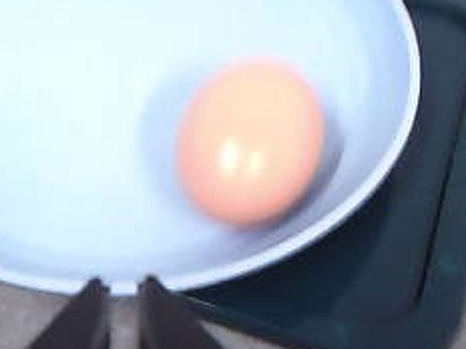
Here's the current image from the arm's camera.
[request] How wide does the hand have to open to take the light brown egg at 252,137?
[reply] About 4.1cm.
